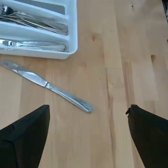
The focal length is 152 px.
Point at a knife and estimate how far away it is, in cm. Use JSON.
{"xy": [45, 86], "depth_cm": 31.4}
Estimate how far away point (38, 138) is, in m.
0.08
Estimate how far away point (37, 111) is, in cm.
9.0
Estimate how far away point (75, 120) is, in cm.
31.0
